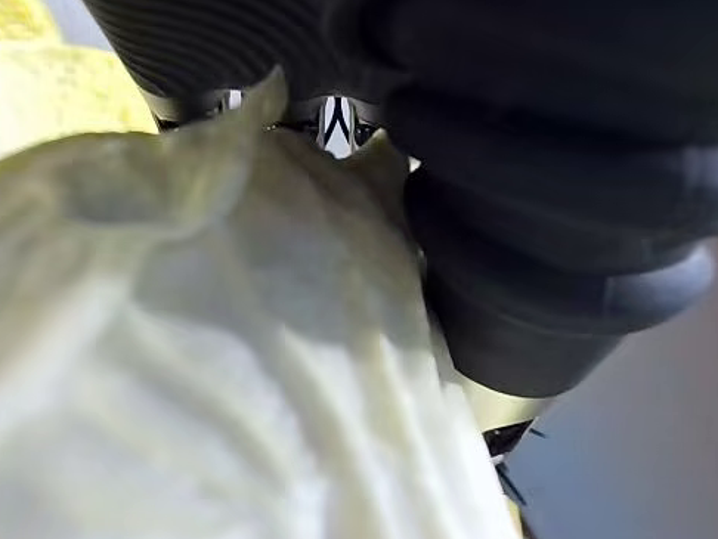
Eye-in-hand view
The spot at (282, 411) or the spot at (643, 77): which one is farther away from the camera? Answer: spot at (282, 411)
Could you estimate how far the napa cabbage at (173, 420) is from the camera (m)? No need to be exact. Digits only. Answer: 0.07
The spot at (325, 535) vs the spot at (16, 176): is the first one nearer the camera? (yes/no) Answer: Yes.
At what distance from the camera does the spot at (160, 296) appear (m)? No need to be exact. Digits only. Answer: 0.07
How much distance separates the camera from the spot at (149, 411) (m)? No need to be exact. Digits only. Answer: 0.07
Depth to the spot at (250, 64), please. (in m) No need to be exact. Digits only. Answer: 0.08
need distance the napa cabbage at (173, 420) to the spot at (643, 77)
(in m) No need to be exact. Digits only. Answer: 0.07
